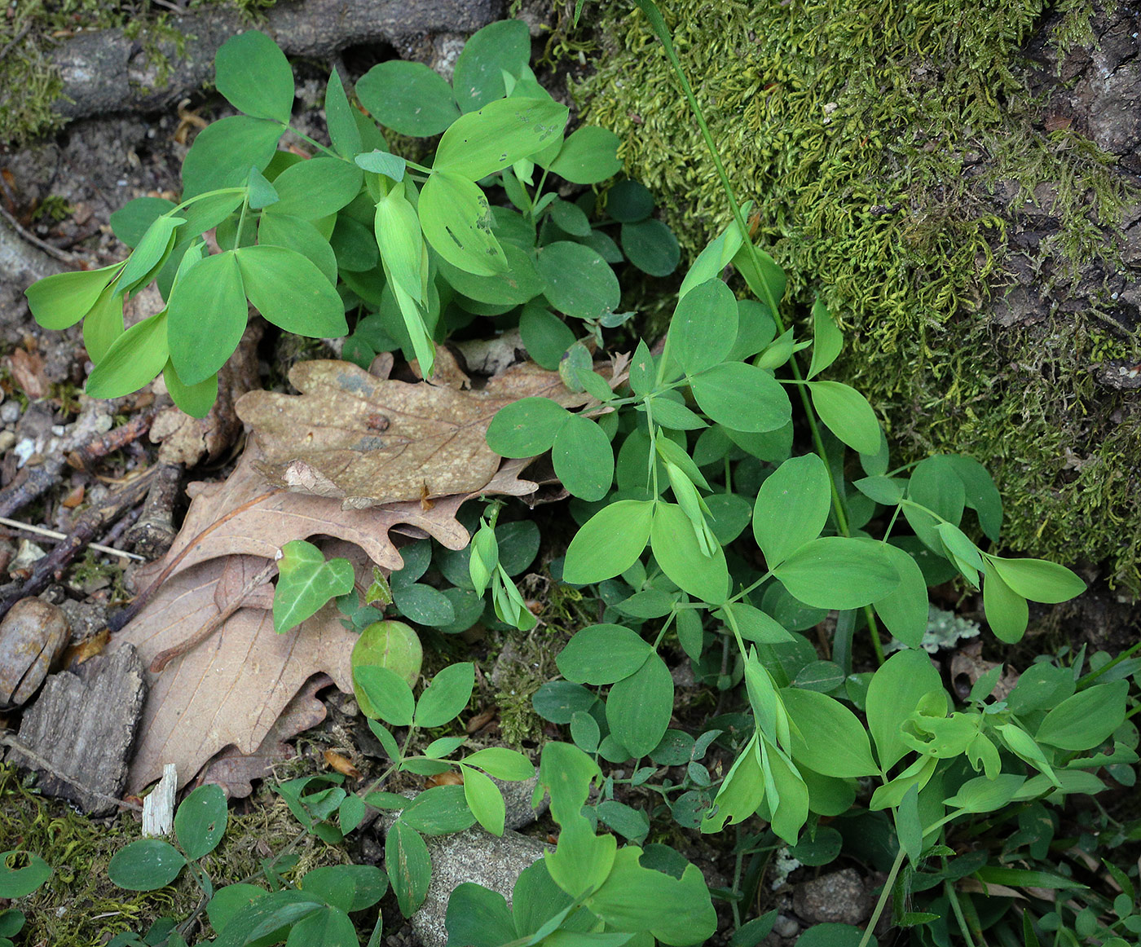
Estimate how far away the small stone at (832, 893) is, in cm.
69.4
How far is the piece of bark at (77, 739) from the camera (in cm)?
69.6
